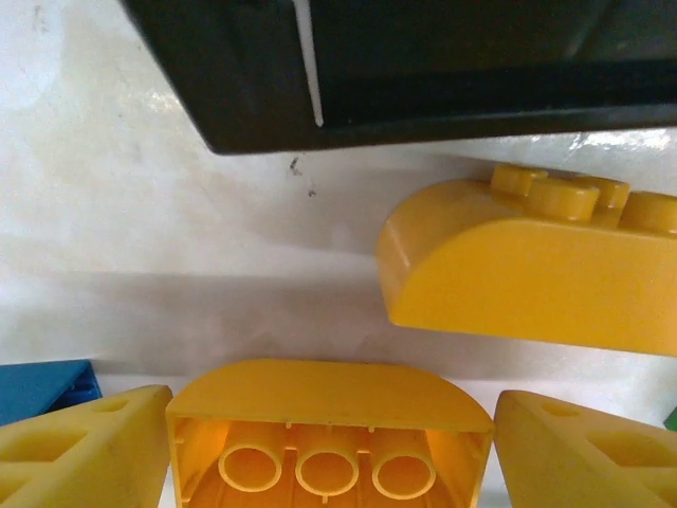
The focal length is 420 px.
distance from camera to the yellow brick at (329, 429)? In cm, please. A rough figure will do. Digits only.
9
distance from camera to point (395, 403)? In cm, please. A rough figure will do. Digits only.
9
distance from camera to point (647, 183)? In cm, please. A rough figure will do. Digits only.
9
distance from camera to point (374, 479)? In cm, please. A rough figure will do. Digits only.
8
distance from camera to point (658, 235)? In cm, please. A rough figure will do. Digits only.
6
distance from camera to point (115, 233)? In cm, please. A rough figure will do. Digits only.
9
